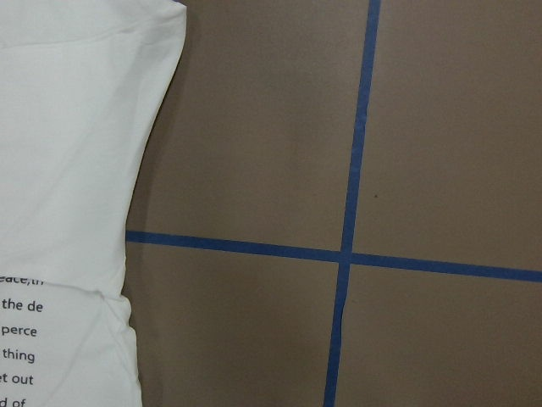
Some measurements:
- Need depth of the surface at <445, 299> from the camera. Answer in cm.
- 34.9 cm.
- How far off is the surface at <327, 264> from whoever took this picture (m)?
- 0.347 m.
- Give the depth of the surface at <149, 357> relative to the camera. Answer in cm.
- 34.7 cm.
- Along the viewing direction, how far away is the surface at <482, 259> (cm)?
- 34.9 cm.
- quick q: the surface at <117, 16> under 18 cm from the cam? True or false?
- False.
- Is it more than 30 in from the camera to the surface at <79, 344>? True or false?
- False.
